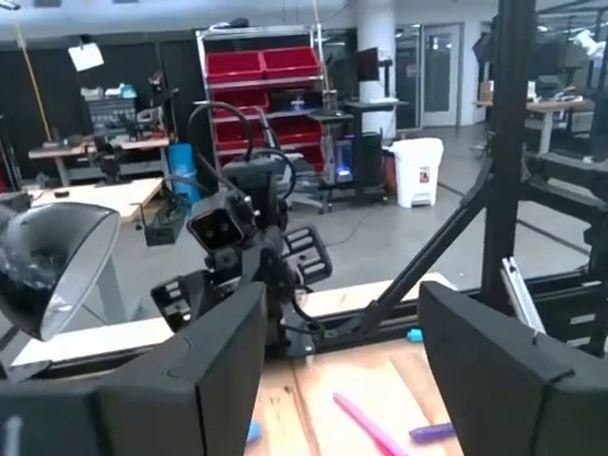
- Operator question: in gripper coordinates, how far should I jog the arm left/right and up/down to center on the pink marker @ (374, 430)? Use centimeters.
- right: 6.3 cm, down: 31.5 cm
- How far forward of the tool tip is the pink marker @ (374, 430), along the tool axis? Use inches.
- about 10.3 in
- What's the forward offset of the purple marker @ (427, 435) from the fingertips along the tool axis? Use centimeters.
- about 25.3 cm
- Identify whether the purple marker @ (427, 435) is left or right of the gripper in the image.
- right
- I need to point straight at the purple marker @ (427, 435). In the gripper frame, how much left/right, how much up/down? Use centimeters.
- right: 12.1 cm, down: 31.2 cm
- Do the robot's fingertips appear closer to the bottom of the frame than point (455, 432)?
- no
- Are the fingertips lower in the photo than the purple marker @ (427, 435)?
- no
